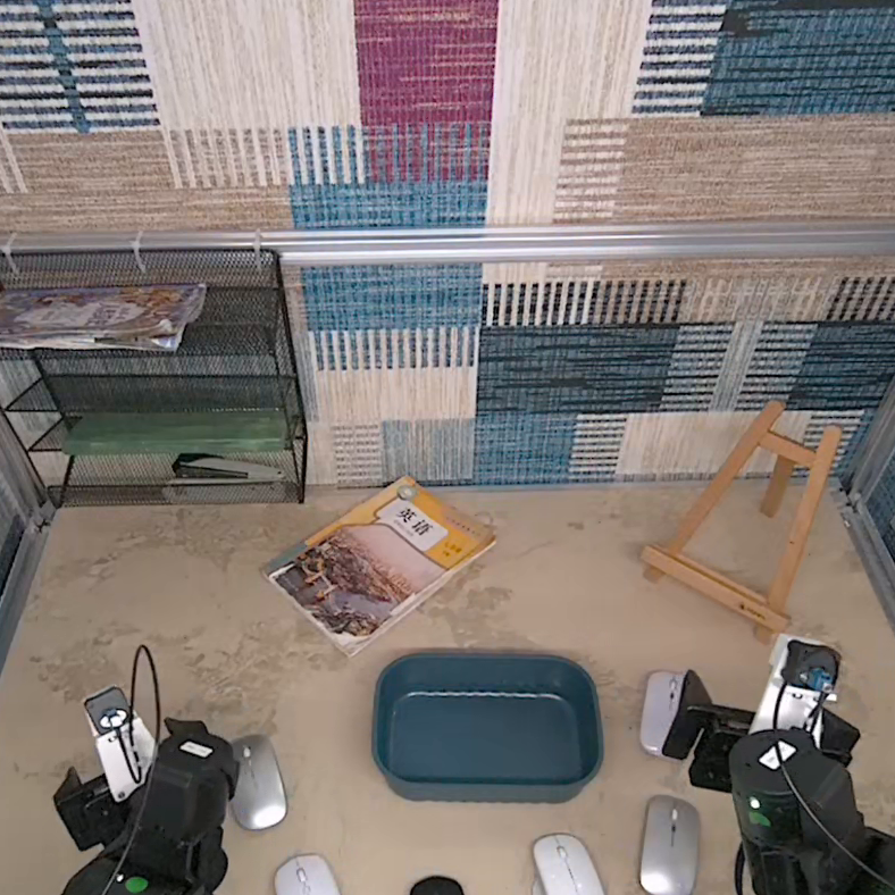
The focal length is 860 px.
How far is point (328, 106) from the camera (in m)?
0.850
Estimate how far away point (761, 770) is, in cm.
55.6
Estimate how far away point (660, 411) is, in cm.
118.0
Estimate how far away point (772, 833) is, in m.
0.556
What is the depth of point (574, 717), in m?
0.984
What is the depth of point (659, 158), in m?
0.902
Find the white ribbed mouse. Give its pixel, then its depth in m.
(306, 887), 0.857 m
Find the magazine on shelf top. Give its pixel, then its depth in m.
(141, 315), 0.892 m
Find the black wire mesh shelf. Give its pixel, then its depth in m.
(214, 417), 1.138 m
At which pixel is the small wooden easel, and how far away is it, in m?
(695, 577), 1.065 m
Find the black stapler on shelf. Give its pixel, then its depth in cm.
(189, 465), 111.5 cm
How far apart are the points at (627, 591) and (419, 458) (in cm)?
34.5
